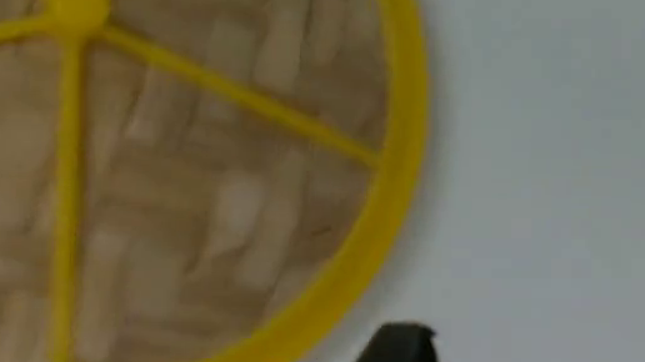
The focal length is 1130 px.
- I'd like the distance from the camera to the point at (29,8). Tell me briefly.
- Relative to the camera, the point at (29,8) sits at a depth of 320 mm.
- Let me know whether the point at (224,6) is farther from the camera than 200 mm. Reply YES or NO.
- YES
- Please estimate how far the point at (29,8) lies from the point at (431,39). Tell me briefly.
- The real-world distance between the point at (29,8) and the point at (431,39) is approximately 140 mm.
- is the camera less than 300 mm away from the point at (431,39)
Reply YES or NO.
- NO
